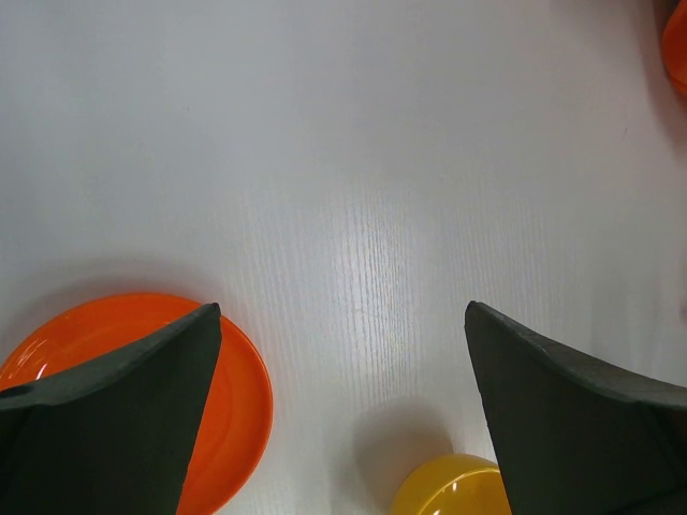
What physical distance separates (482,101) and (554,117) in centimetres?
7.0

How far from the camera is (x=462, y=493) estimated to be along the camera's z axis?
32.9 centimetres

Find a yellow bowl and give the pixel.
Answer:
[446,488]

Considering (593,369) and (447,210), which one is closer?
(593,369)

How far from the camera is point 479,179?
318 mm

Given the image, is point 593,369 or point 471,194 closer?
point 593,369

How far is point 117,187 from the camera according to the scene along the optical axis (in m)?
0.238

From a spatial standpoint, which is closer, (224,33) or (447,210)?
(224,33)

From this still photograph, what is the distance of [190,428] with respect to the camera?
11.9 cm

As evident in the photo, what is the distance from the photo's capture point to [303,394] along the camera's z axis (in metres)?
0.289

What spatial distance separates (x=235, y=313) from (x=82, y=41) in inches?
6.88

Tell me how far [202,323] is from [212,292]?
13.9cm

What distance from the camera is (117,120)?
23.5 cm

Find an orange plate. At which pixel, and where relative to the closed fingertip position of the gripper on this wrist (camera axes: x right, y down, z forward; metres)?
[245, 408], offset (-0.064, 0.077, 0.120)

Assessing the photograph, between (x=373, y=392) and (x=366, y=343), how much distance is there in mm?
38

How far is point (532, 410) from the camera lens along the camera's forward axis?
0.095m

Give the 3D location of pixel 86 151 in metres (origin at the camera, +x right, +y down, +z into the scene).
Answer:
(-0.145, -0.061, 0.231)

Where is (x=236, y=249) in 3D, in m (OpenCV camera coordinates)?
(-0.070, -0.007, 0.264)

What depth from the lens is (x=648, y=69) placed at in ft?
1.196

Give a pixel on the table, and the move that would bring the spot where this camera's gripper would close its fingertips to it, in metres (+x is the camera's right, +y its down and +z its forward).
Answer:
(354, 161), offset (0.007, -0.085, 0.134)
